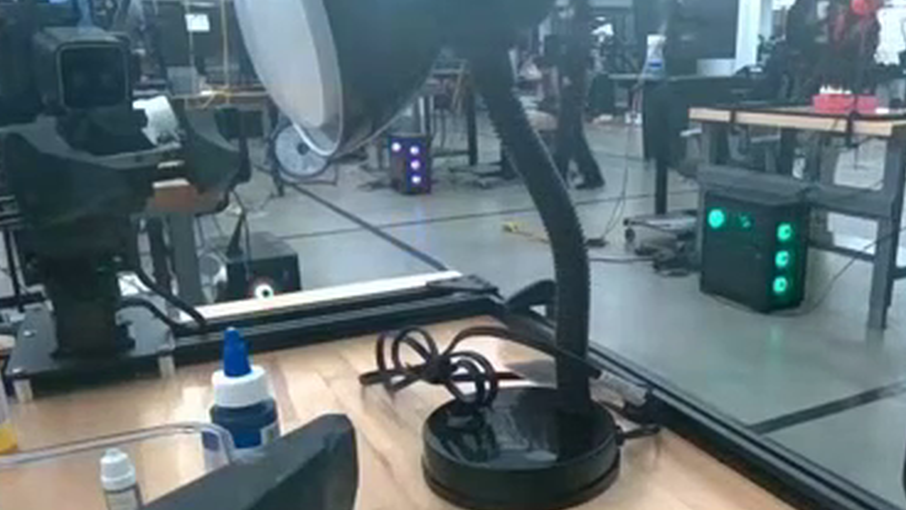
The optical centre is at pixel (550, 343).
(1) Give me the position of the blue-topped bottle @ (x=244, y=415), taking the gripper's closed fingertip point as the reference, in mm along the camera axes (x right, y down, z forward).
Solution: (-172, 21, 314)
